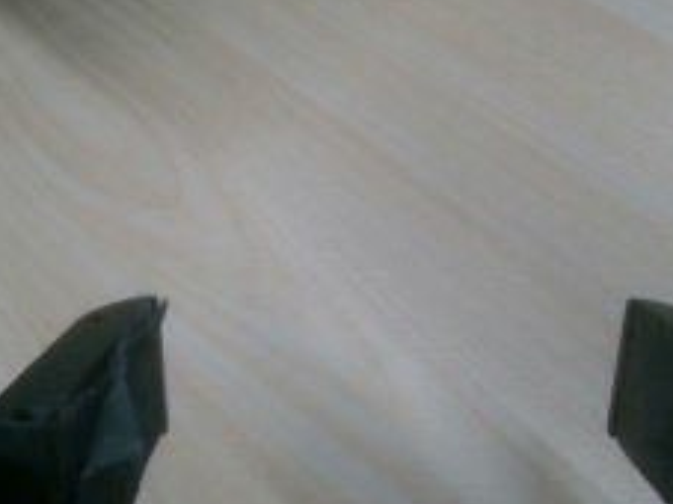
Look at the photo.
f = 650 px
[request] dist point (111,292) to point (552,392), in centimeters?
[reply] roughly 10.0 cm
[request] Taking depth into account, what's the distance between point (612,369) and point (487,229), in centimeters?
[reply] roughly 4.1 cm
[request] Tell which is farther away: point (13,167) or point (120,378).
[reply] point (13,167)
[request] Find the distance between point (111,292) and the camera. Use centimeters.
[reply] roughly 15.0 cm
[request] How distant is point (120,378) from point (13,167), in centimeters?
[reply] roughly 12.2 cm
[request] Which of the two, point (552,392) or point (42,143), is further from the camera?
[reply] point (42,143)
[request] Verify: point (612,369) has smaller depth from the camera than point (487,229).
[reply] yes
